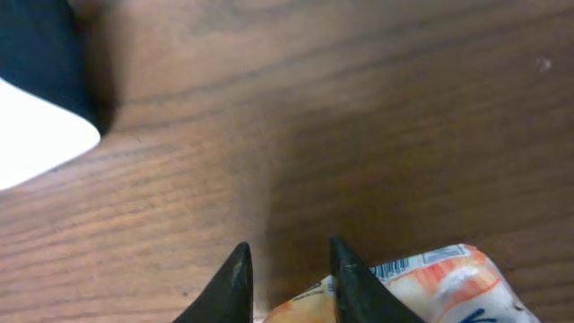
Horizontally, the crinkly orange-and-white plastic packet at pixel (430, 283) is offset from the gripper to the right.
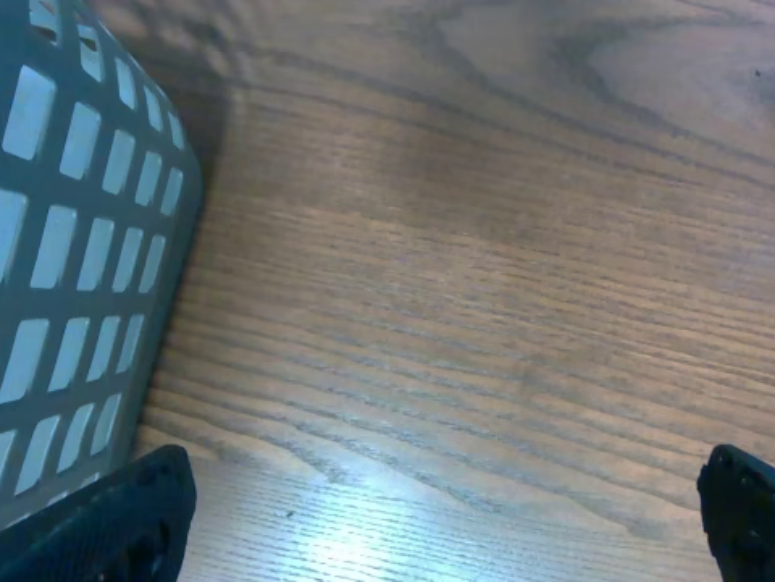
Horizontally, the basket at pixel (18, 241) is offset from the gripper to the left.
